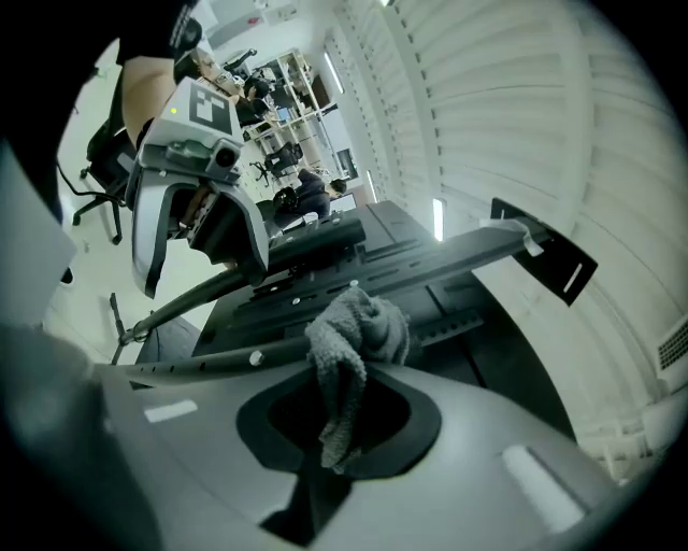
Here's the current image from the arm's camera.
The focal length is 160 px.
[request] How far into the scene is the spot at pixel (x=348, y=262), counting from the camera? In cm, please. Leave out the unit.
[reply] 27.1
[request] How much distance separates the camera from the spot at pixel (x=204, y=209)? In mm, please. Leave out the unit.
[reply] 133
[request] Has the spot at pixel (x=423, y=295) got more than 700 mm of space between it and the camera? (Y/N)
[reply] N
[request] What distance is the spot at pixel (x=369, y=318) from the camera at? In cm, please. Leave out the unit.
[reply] 10.3
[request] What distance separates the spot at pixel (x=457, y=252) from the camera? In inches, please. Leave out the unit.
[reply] 7.7
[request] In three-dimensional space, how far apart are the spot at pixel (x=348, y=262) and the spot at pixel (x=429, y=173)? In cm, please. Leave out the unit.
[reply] 240.3
